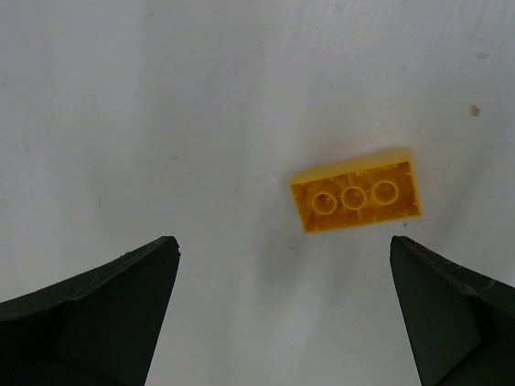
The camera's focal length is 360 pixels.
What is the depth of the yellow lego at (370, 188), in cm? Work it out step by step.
Real span ~ 6.2 cm
Opposite edges: (295, 202), (414, 181)
Apparent span = sqrt((414 - 295)**2 + (202 - 181)**2) = 121 px
Depth = focal length * real span / apparent span = 360 * 6.2 / 121 = 18.4 cm
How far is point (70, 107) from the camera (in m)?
0.232
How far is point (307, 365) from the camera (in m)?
0.275
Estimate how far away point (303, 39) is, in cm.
17.7
